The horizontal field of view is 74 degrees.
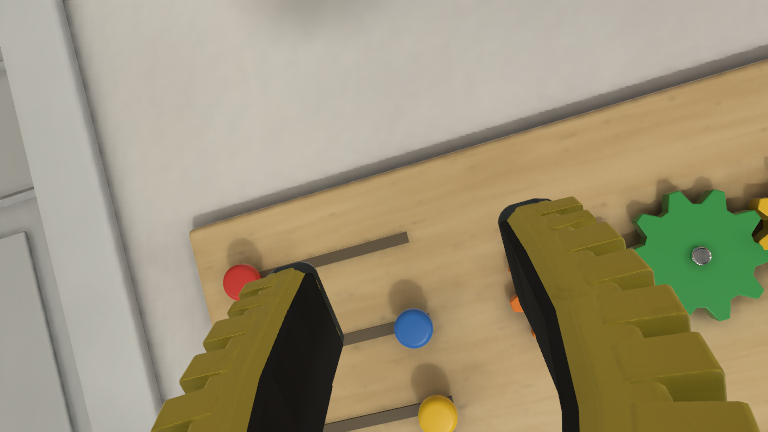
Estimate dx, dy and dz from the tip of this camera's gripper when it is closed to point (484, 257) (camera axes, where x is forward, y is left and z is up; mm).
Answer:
(219, -61, -10)

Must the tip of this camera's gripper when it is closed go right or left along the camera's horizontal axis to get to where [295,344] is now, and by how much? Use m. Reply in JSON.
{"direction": "left", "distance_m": 0.029}

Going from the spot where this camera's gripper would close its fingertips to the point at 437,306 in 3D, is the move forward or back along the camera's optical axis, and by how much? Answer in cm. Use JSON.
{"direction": "forward", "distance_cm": 22.4}

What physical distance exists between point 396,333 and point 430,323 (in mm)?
24

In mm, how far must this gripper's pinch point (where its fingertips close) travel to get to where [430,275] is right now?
227

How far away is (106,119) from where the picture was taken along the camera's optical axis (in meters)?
0.425

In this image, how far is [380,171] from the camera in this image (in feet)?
1.273

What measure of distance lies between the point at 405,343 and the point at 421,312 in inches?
0.90

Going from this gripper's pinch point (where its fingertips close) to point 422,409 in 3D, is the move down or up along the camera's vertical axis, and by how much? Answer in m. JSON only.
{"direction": "down", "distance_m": 0.108}

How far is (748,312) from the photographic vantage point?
0.331 meters

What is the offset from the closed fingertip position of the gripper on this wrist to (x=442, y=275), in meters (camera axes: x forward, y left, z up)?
(0.223, -0.033, -0.023)

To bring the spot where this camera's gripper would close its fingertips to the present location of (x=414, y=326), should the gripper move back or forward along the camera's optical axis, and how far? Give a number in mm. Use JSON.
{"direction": "forward", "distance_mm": 198}

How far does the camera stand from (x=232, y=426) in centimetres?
8.9

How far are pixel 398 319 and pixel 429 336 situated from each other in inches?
0.91

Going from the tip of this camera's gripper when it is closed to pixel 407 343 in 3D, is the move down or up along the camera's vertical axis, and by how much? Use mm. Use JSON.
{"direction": "down", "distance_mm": 65}

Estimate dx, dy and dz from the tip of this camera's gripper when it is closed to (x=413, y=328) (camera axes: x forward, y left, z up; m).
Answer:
(0.198, -0.011, -0.055)

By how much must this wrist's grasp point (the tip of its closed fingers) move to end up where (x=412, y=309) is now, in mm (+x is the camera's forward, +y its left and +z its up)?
(202, -10, -43)

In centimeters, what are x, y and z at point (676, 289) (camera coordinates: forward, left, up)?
(32.5, -18.6, -4.7)

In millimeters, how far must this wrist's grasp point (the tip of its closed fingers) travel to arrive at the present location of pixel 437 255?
226

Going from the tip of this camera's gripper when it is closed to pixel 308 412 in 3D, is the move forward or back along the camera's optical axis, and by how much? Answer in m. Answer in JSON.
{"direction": "back", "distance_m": 0.025}
